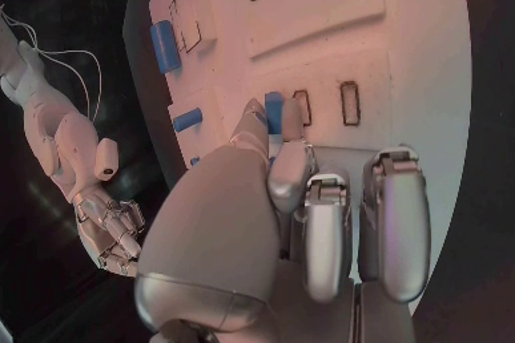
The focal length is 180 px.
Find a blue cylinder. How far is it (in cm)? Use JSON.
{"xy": [165, 47], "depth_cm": 21.3}
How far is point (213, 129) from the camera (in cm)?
22.1
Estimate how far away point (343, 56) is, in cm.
10.0
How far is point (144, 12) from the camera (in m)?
0.289
